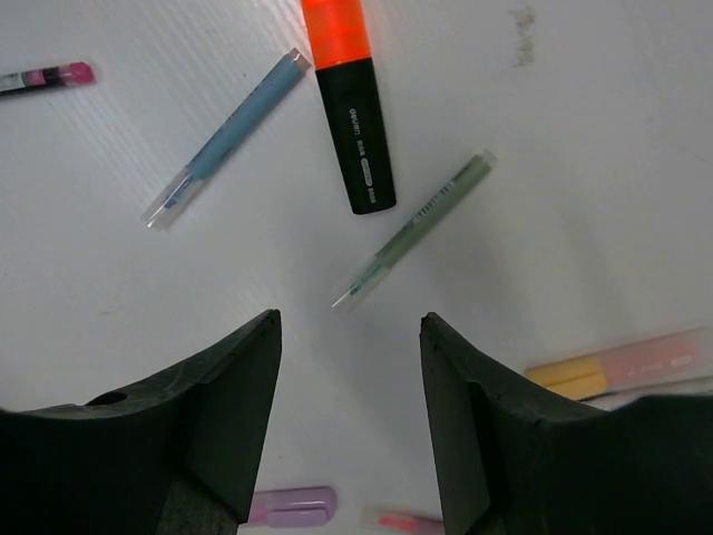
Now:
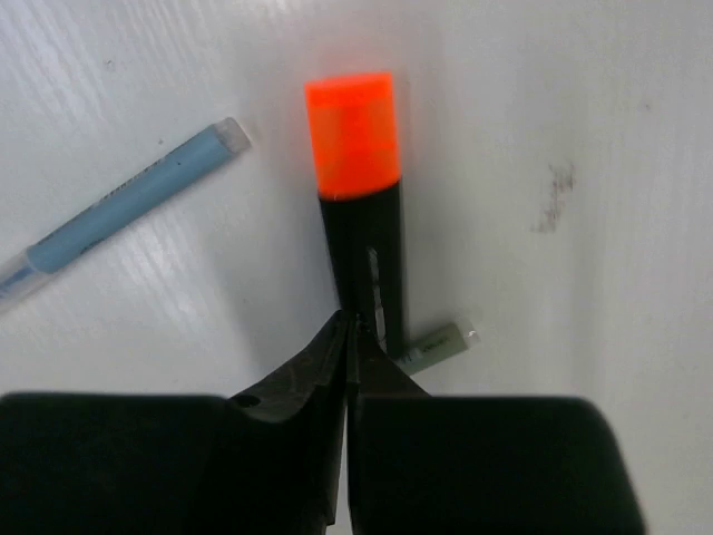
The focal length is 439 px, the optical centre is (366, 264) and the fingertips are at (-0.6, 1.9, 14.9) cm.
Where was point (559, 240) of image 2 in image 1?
[540, 67]
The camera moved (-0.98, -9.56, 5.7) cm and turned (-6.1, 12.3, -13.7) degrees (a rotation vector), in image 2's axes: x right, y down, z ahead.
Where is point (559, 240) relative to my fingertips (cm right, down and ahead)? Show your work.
Same point in image 1: (540, 67)
Lens distortion: small
Without the rotation = (540, 67) rotated by (6.1, -12.3, 13.7) degrees = (490, 61)
Shift in y = 61 − 240 = -179 px
Pixels from centre = 61 − 264 = -203 px
Depth = (focal length × move down − pixels from centre × move ahead) ÷ shift = (439 × (-9.56) − (-203) × 5.7) ÷ (-179) = (-4196.84 − (-1157.1)) ÷ (-179) = -3039.74 ÷ (-179) = 17.0 cm
Right of the camera = (x − centre x) × depth ÷ focal length = (559 − 366) × 17.0 ÷ 439 = 7.5 cm
Down from the camera = (y − centre y) × depth ÷ focal length = (240 − 264) × 17.0 ÷ 439 = -0.9 cm
Offset = (right, down, depth) − fingertips = (7.5, -0.9, 17.0) − (-0.6, 1.9, 14.9) = (8.1, -2.8, 2.1) cm
Would closing now pinch that exact spot? no
